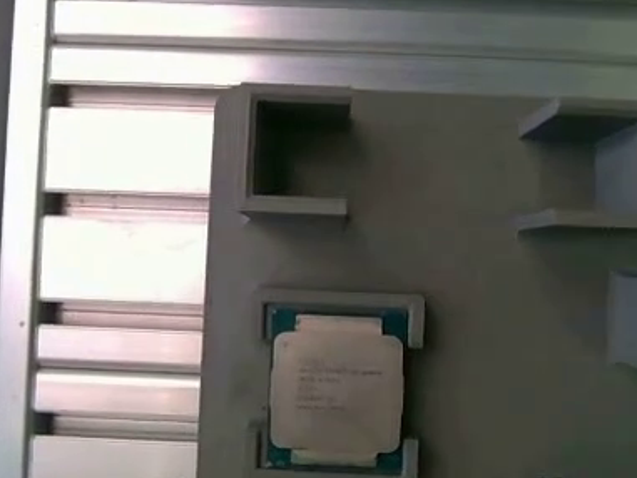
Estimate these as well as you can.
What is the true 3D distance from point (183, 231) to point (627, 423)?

about 17.1 cm

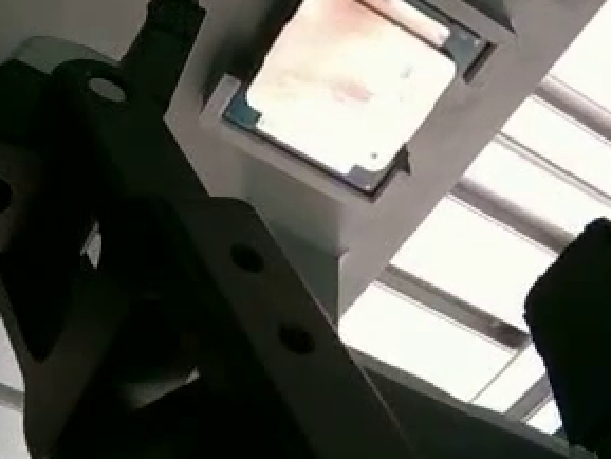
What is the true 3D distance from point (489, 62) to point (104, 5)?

about 10.0 cm

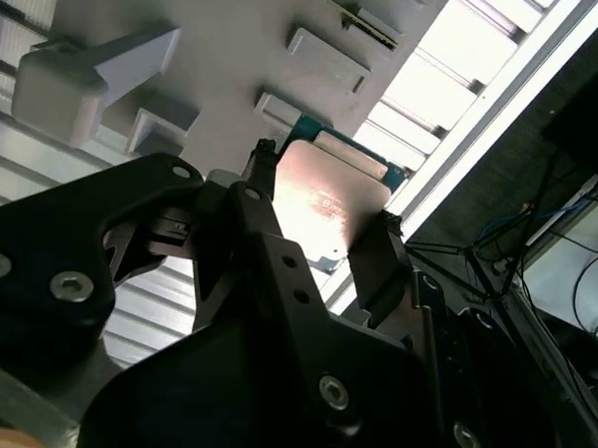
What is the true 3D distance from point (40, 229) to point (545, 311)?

about 164.1 cm

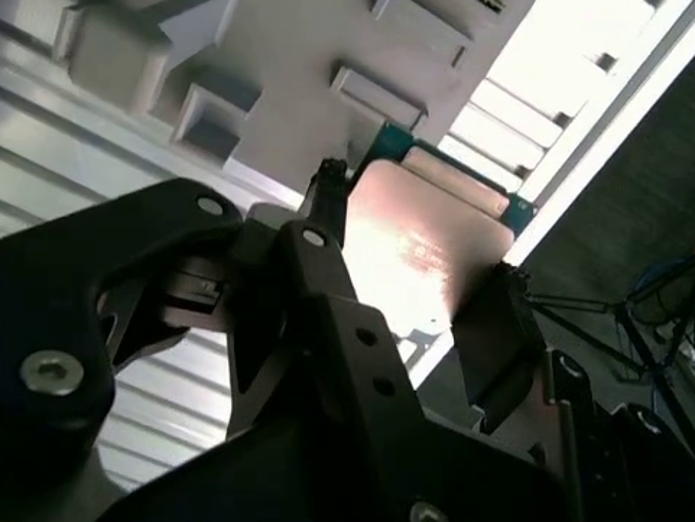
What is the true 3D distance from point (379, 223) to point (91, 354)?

about 8.4 cm

